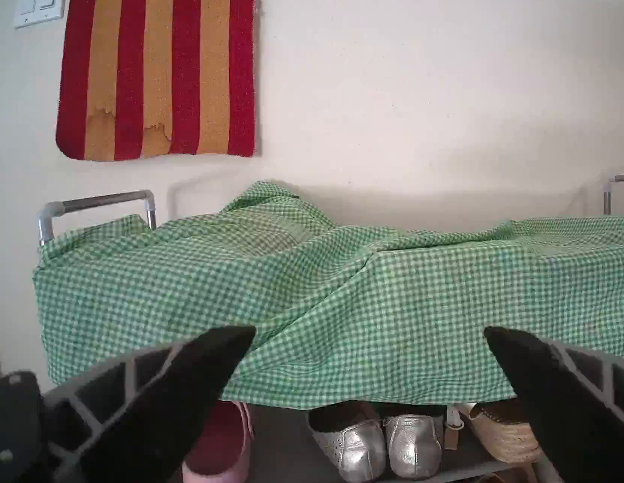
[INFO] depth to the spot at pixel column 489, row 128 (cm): 64
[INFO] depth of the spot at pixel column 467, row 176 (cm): 65
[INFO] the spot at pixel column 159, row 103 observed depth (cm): 63
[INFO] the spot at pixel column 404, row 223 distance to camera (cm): 66
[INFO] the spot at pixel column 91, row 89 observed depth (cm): 62
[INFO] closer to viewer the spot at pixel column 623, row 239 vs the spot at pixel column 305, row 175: spot at pixel column 623, row 239
